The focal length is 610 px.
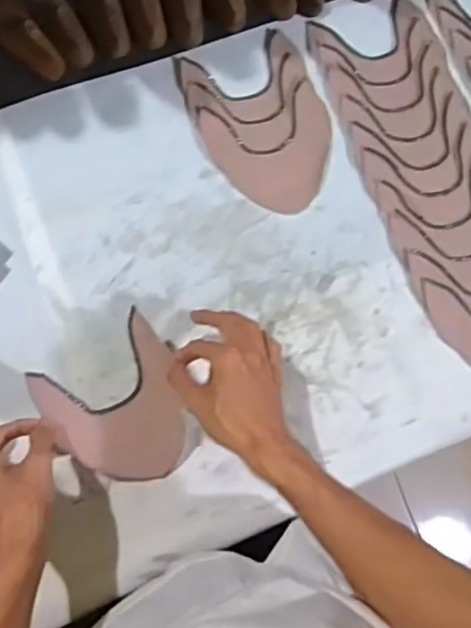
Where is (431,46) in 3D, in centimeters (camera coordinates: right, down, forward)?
(26.4, -36.3, 81.0)

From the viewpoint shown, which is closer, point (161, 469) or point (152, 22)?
point (161, 469)

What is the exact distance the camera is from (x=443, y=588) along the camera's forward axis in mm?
452

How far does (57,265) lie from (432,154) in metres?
0.49

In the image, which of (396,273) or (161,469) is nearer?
(161,469)

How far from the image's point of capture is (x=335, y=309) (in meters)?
0.74

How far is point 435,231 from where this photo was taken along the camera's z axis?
0.77 metres

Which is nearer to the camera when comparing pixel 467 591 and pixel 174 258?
pixel 467 591

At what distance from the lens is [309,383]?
713mm

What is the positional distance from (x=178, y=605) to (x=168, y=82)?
0.59 metres

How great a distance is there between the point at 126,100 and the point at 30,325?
31.4cm

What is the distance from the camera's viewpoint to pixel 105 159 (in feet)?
2.47

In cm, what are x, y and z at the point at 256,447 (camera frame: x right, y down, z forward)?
(1.6, 10.8, 53.1)

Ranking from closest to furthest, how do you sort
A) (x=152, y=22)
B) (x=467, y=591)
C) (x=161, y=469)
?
(x=467, y=591)
(x=161, y=469)
(x=152, y=22)

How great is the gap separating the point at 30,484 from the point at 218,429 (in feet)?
0.55

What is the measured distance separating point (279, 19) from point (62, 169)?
1.204ft

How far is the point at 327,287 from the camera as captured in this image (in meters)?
0.74

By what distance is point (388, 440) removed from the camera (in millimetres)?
715

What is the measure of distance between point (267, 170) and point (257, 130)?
5.6cm

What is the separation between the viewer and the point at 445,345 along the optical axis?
0.74 m

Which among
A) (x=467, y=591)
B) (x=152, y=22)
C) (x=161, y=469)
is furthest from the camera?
(x=152, y=22)

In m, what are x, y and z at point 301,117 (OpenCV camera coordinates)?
(0.085, -0.254, 0.774)

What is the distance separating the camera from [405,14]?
0.82 m
